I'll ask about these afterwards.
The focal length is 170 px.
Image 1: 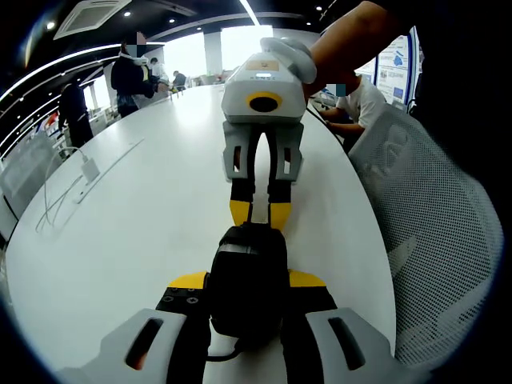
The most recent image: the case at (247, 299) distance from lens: 8.1cm.
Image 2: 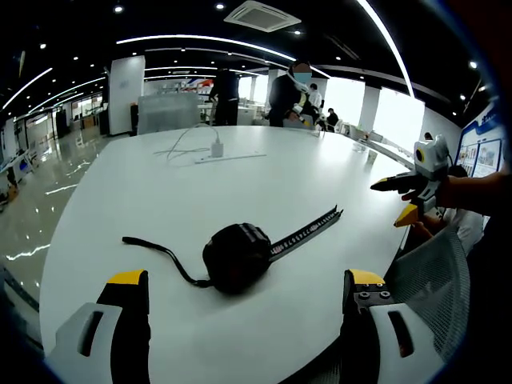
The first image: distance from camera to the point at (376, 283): 13.5cm.
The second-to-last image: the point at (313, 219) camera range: 21.0cm.
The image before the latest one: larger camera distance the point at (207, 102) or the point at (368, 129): The point at (207, 102).
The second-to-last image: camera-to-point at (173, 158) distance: 33.1cm.
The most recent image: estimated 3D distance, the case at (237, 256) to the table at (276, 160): 52.2cm.
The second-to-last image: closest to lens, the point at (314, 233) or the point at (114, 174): The point at (314, 233).
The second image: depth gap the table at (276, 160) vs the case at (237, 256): 47.0cm.
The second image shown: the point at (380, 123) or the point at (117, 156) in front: The point at (117, 156).
